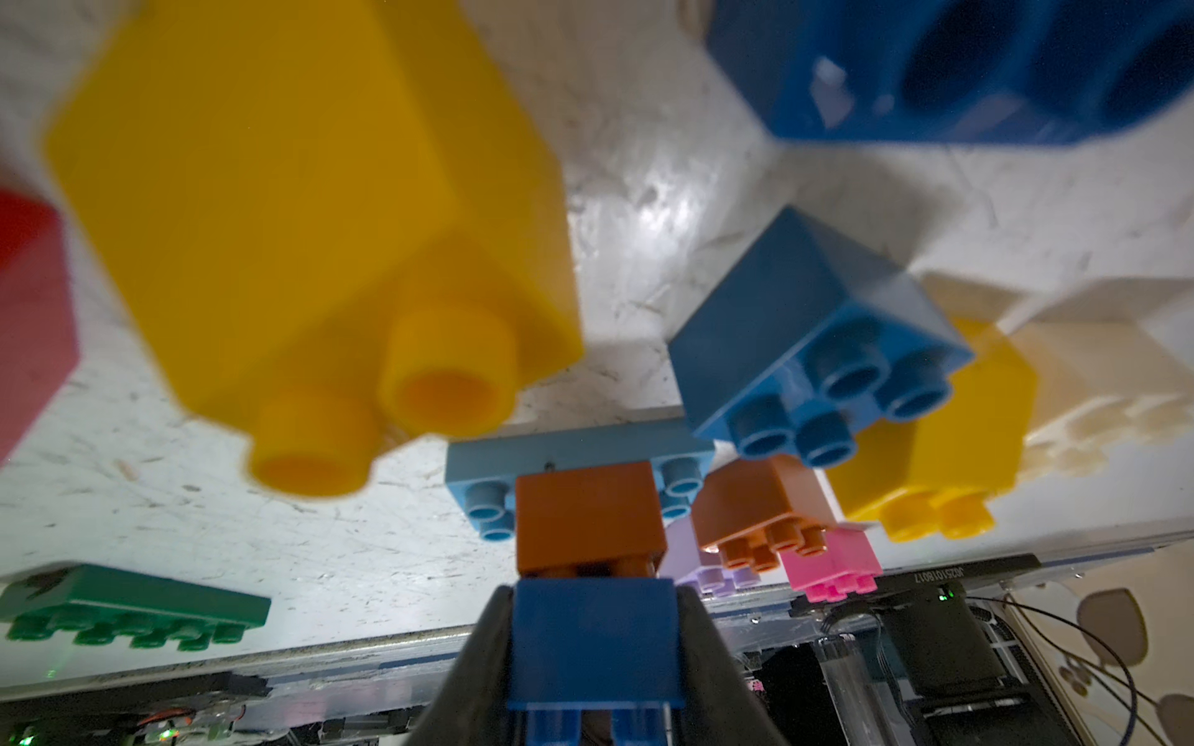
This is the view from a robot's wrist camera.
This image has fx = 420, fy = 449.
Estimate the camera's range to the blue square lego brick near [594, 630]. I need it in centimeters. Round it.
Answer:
7 cm
